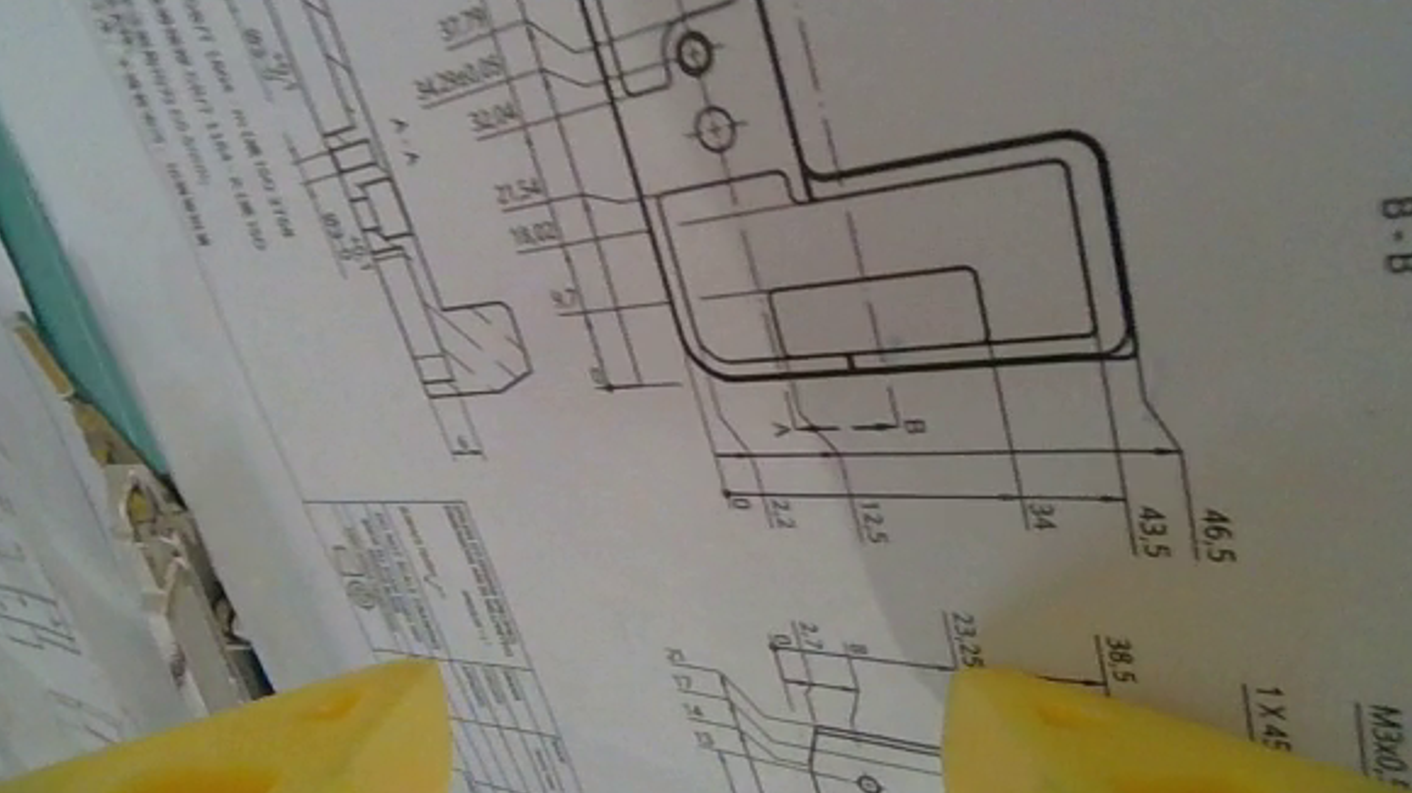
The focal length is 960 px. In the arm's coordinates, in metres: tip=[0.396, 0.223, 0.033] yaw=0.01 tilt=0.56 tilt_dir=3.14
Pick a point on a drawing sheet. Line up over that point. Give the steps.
Drawing sheet: pixel (731, 246)
Spot straight below the gripper: (752, 644)
Offset right in the picture ≈ -0.003 m
Offset up in the picture ≈ 0.044 m
Picture right, in the arm's axes = (cos(yaw), sin(yaw)) = (cos(0.01), sin(0.01)) = (1.000, 0.010)
Picture up, in the arm's axes = (-sin(yaw), cos(yaw)) = (-0.010, 1.000)
Move = offset right · picture right + offset up · picture up = -0.003 · (1.000, 0.010) + 0.044 · (-0.010, 1.000) = (-0.003, 0.044) m
New position = tip + move = (0.396, 0.223) + (-0.003, 0.044) = (0.393, 0.267) m
Length of the move = √((-0.003)² + 0.044²) = 0.044 m
Already lined up (within 0.02 m)? 0.044 ≥ 0.02, so no
